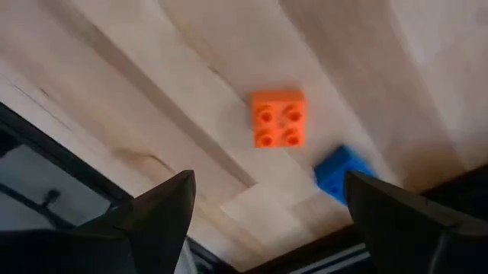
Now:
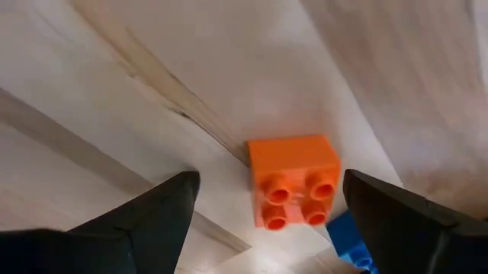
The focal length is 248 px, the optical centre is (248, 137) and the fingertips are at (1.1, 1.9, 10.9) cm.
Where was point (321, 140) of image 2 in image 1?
[298, 92]
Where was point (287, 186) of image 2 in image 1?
[271, 112]
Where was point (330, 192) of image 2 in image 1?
[300, 118]
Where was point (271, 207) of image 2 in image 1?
[262, 130]
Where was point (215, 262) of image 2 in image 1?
[231, 196]
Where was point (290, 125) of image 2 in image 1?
[278, 82]
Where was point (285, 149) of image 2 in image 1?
[273, 95]
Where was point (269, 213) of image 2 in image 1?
[260, 134]
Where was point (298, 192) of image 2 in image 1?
[279, 119]
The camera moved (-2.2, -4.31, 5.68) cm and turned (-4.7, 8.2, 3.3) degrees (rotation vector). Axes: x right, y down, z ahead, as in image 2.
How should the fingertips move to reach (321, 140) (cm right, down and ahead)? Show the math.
Same point in image 1: (298, 92)
Lens distortion: small
With the camera's turn undone = (298, 92) rotated by (4.7, -8.2, -3.3) degrees = (259, 70)
Disparity in y = 70 − 140 = -70 px
Pixels from centre = 70 − 137 = -67 px
Depth = (focal length × move down − pixels from centre × move ahead) ÷ disparity = (248 × (-4.31) − (-67) × 5.68) ÷ (-70) = (-1068.88 − (-380.56)) ÷ (-70) = -688.32 ÷ (-70) = 9.8 cm
Right of the camera = (x − centre x) × depth ÷ focal length = (321 − 248) × 9.8 ÷ 248 = 2.9 cm
Down from the camera = (y − centre y) × depth ÷ focal length = (140 − 137) × 9.8 ÷ 248 = 0.1 cm
Offset = (right, down, depth) − fingertips = (2.9, 0.1, 9.8) − (1.1, 1.9, 10.9) = (1.8, -1.8, -1.1) cm
Between the fingers? no
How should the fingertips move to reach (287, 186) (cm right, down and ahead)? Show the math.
Same point in image 1: (271, 112)
Lens distortion: small
With the camera's turn undone = (271, 112) rotated by (4.7, -8.2, -3.3) degrees = (233, 91)
Disparity in y = 91 − 186 = -95 px
Pixels from centre = 91 − 137 = -46 px
Depth = (focal length × move down − pixels from centre × move ahead) ÷ disparity = (248 × (-4.31) − (-46) × 5.68) ÷ (-95) = (-1068.88 − (-261.28)) ÷ (-95) = -807.6 ÷ (-95) = 8.5 cm
Right of the camera = (x − centre x) × depth ÷ focal length = (287 − 248) × 8.5 ÷ 248 = 1.3 cm
Down from the camera = (y − centre y) × depth ÷ focal length = (186 − 137) × 8.5 ÷ 248 = 1.7 cm
Offset = (right, down, depth) − fingertips = (1.3, 1.7, 8.5) − (1.1, 1.9, 10.9) = (0.2, -0.2, -2.4) cm
Between the fingers? yes
